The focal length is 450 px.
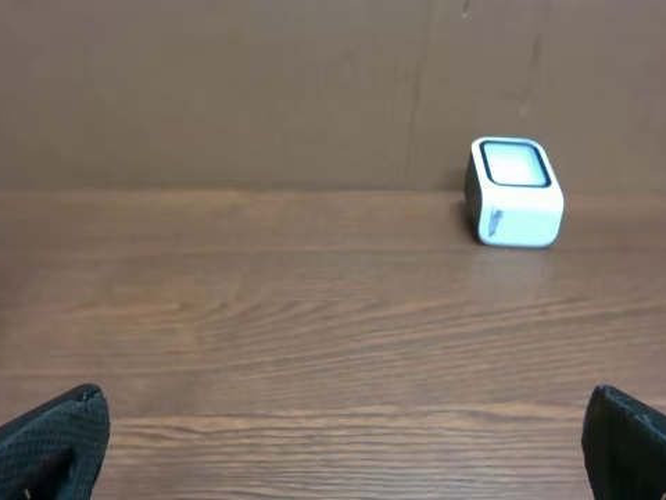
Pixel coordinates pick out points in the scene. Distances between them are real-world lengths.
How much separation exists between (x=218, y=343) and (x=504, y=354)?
22.6cm

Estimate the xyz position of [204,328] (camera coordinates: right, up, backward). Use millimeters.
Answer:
(-105, -64, -372)

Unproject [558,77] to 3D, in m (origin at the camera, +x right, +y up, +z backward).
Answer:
(0.294, 0.225, -0.579)

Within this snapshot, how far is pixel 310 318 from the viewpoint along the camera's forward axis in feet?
1.27

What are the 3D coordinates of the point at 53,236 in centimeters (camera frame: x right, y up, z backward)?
(-30.5, 1.4, -49.4)

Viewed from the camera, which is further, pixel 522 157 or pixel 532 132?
pixel 532 132

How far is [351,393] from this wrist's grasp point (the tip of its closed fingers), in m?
0.23

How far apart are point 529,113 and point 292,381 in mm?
490

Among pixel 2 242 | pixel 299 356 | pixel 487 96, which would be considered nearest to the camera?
pixel 299 356

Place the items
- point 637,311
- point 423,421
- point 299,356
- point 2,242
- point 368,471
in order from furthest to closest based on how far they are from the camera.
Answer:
point 2,242
point 637,311
point 299,356
point 423,421
point 368,471

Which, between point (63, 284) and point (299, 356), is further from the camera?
point (63, 284)

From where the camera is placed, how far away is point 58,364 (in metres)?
0.33

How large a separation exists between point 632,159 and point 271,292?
56.1 cm

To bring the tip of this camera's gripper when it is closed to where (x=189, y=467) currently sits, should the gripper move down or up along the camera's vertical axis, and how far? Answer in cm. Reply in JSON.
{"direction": "down", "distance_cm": 9.4}

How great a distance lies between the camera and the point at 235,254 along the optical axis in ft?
1.55

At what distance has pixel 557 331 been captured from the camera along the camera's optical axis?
1.255ft

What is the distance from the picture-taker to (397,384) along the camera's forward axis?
32.5 centimetres

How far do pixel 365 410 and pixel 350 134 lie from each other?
401 millimetres

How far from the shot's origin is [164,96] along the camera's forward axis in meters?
0.57

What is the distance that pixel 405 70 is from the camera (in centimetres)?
56.8

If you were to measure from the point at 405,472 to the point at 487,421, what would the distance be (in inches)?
2.81

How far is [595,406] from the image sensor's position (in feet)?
0.27

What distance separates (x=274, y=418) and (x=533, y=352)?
212mm

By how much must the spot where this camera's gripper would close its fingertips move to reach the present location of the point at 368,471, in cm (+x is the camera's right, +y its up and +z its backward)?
(2.0, -9.7, -17.0)

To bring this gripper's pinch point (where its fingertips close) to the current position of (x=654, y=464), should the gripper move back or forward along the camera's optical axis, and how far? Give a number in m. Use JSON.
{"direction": "back", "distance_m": 0.028}

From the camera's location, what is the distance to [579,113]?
1.979ft

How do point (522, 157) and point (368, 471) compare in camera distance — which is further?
point (522, 157)
